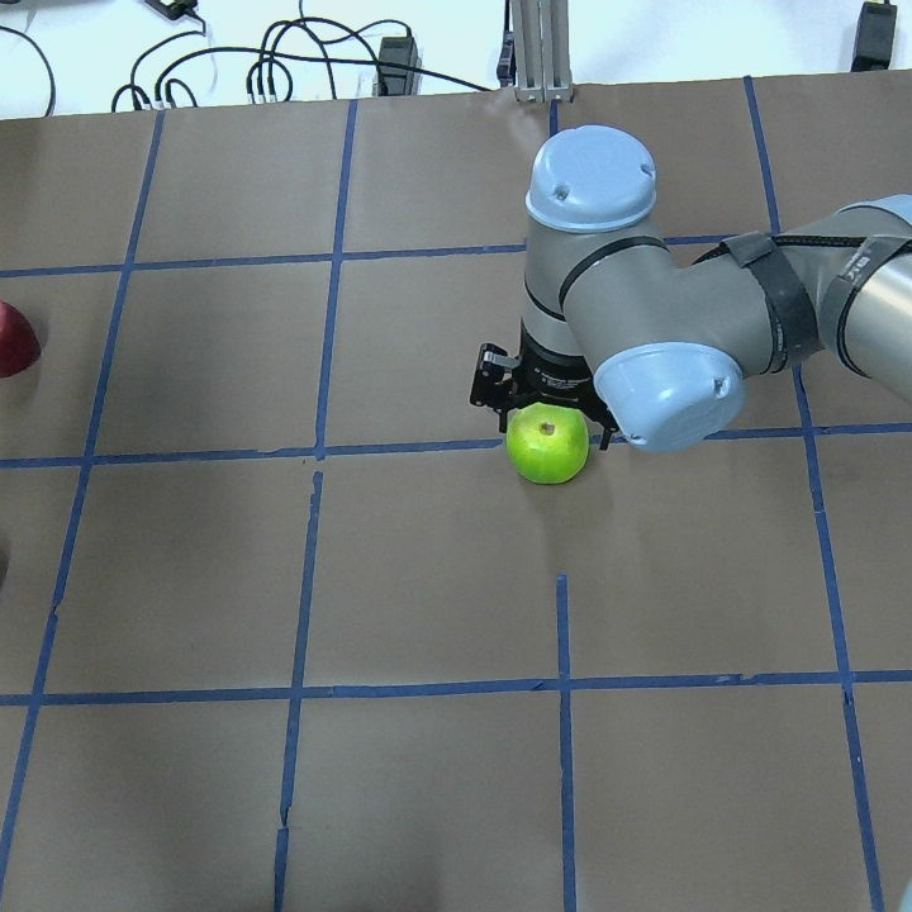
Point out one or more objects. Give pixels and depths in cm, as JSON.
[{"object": "aluminium frame post", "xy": [542, 69], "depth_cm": 102.6}, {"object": "black power brick", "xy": [393, 81], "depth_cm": 116.8}, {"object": "black power adapter", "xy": [874, 38], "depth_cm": 115.7}]
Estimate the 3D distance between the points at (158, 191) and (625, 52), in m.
0.637
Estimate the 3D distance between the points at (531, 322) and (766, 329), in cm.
18.9
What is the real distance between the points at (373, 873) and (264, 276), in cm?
62.6
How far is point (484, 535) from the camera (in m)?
0.847
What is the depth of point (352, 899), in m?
0.722
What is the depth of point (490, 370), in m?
0.719
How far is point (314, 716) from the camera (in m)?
0.787
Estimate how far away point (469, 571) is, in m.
0.832
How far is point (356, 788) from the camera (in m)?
0.761
